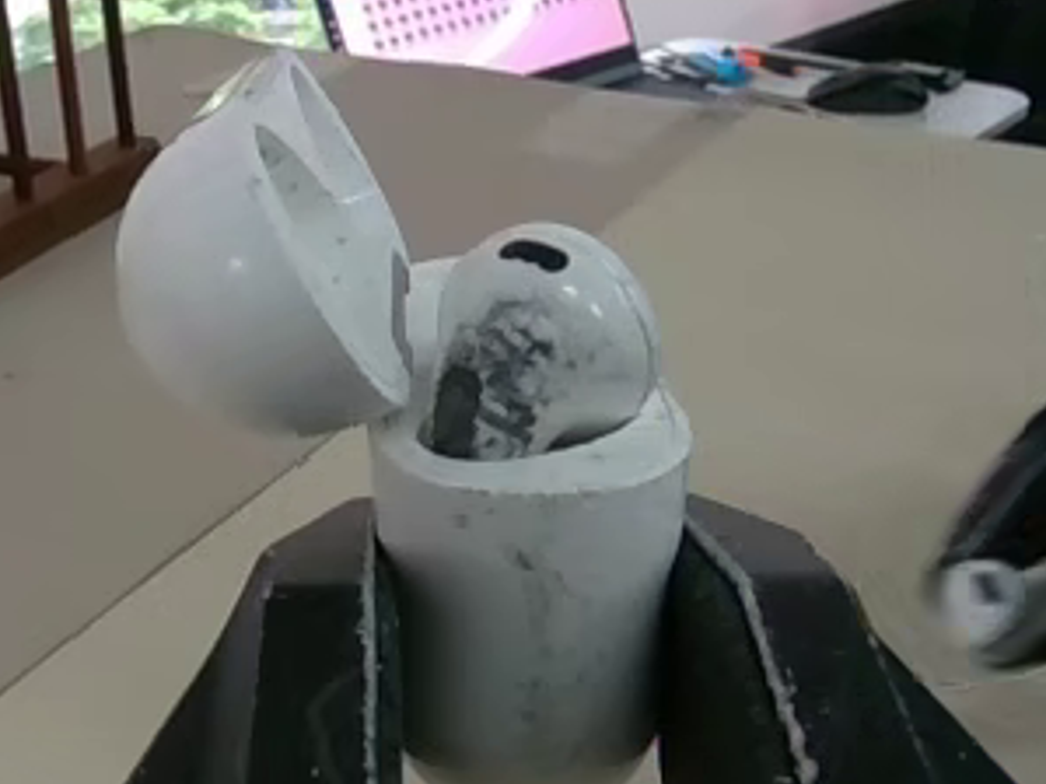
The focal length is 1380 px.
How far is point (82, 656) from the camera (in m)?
0.304
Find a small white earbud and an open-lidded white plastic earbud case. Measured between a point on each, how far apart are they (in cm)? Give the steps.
Small white earbud: pixel (543, 316), depth ≈ 8.4 cm
Open-lidded white plastic earbud case: pixel (281, 309), depth ≈ 7.8 cm
Difference in the image plane ≈ 1.5 cm
Depth difference = 8.4 − 7.8 = 0.6 cm
Total distance = √(difference in the image plane² + depth difference²) = √(1.5² + 0.6²) = 1.6 cm
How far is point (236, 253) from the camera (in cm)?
7.8
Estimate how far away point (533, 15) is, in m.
1.157
